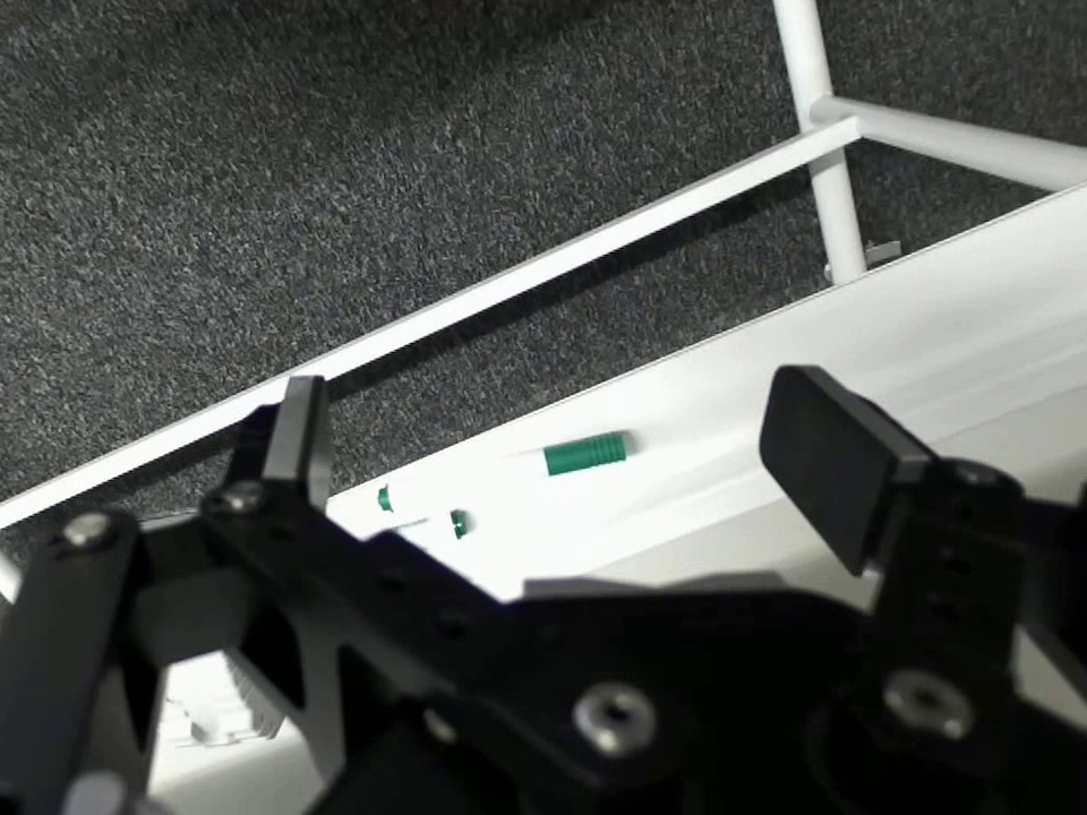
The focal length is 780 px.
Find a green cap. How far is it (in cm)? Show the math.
Position in the image: (595, 451)
Edges: (546, 462), (626, 444)
Size in pixels = sqrt((626 - 546)**2 + (462 - 444)**2) = 82 px
True size ~ 4.5 cm
Distance from the camera = focal length * true size / size in pixels = 780 * 4.5 / 82 = 42.8 cm
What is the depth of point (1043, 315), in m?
0.414
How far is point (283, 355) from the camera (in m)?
1.215
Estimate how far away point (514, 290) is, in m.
1.034
